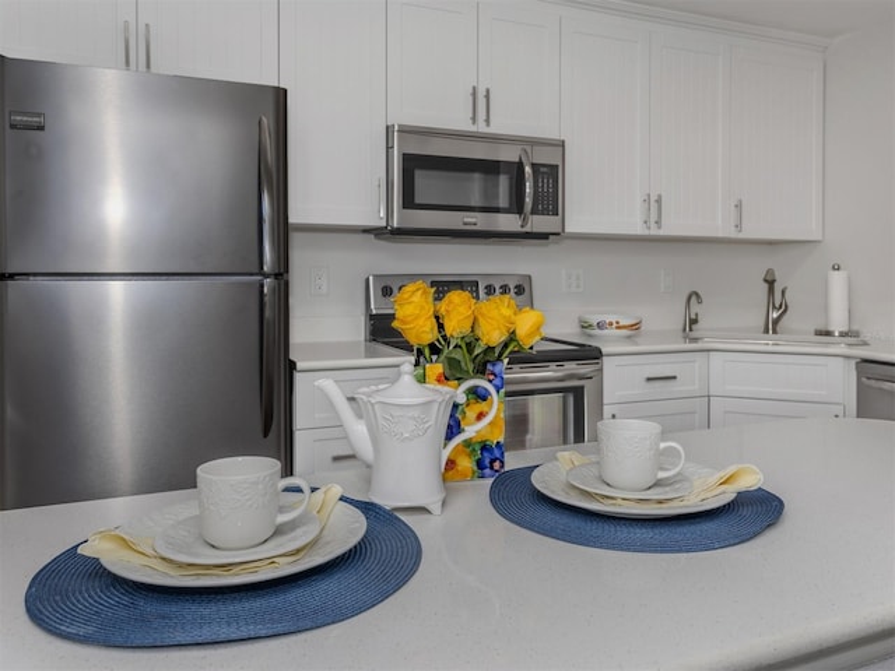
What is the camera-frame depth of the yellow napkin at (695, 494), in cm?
93.0
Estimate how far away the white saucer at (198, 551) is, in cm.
73.3
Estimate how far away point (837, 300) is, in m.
3.302
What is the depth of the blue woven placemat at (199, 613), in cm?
65.7
